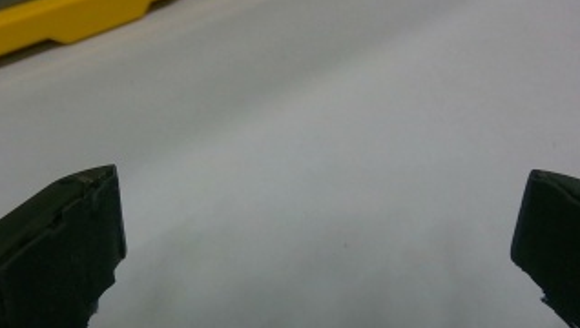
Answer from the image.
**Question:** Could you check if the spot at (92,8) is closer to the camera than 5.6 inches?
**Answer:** no

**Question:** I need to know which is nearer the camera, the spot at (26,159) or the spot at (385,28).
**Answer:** the spot at (26,159)

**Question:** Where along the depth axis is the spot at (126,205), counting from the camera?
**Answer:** 6.2 inches

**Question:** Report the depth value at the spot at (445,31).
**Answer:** 9.4 inches

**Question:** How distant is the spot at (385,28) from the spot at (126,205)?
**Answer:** 7.1 inches

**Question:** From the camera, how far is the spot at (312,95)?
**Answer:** 7.9 inches

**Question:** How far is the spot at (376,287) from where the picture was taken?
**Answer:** 5.3 inches

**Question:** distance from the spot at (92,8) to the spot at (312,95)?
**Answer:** 5.6 inches

